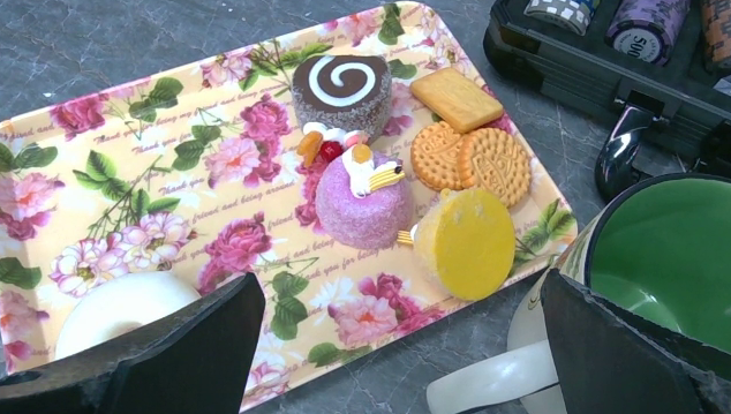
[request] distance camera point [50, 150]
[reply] 31.6 centimetres
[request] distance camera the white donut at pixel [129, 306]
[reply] 23.6 centimetres
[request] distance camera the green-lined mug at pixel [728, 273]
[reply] 20.5 centimetres
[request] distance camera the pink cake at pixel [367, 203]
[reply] 26.3 centimetres
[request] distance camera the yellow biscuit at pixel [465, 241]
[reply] 24.3 centimetres
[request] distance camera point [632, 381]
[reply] 8.6 centimetres
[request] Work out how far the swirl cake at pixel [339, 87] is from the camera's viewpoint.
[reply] 29.1 centimetres
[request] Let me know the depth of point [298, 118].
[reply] 30.0 centimetres
